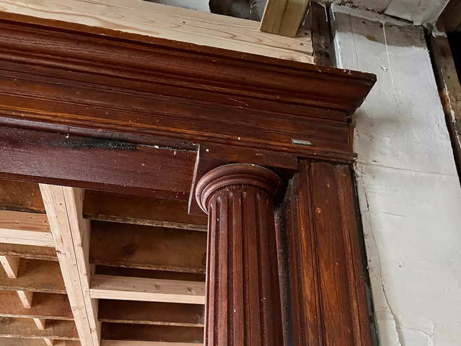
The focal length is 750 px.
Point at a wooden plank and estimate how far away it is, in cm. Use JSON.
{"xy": [73, 255], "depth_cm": 325.5}
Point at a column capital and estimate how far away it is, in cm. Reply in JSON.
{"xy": [234, 180], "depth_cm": 226.8}
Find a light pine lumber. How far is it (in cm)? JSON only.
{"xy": [146, 289], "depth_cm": 358.9}
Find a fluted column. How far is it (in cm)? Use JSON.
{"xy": [242, 257], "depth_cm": 215.9}
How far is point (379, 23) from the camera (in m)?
2.649
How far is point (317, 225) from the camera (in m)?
2.238
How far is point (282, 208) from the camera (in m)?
2.321
